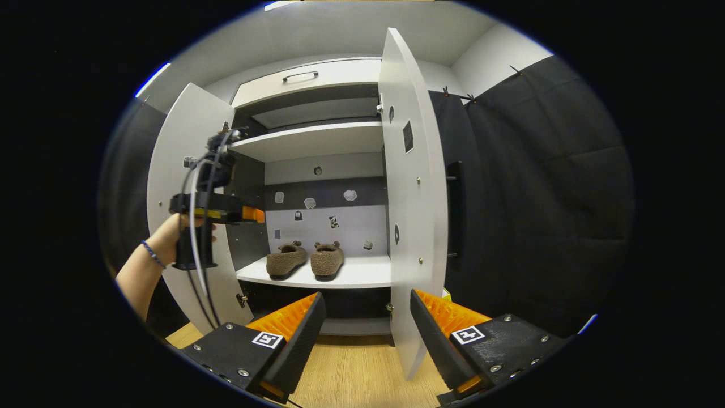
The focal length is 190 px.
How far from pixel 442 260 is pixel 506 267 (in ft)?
3.328

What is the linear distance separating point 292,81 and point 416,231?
64.2cm

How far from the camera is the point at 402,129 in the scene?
0.239 m

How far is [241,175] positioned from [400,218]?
57.9 centimetres

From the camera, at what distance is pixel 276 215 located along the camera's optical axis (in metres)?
0.719

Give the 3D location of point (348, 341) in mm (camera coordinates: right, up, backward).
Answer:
(-56, -558, -494)

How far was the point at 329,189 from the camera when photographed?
0.721m

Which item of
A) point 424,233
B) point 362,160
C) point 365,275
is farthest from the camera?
point 362,160

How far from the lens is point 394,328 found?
1.220ft

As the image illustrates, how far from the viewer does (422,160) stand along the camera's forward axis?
0.181 m

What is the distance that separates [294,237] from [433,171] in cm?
69.1

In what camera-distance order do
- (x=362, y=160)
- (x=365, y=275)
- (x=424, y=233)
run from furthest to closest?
1. (x=362, y=160)
2. (x=365, y=275)
3. (x=424, y=233)

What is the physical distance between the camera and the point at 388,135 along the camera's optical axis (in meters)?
0.352

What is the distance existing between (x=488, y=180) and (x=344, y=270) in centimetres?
96.1

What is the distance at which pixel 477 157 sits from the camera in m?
0.905

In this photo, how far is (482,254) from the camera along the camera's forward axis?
87.9cm

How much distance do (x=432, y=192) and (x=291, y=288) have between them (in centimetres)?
80.0

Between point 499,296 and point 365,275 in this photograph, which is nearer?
point 365,275

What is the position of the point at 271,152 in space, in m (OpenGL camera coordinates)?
(-0.345, 0.240, -0.585)

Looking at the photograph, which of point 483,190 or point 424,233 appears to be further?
point 483,190

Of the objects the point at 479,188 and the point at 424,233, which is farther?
the point at 479,188

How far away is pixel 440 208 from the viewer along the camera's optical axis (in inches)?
6.34

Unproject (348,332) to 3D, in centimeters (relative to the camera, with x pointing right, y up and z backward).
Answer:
(-4.9, -44.3, -44.5)
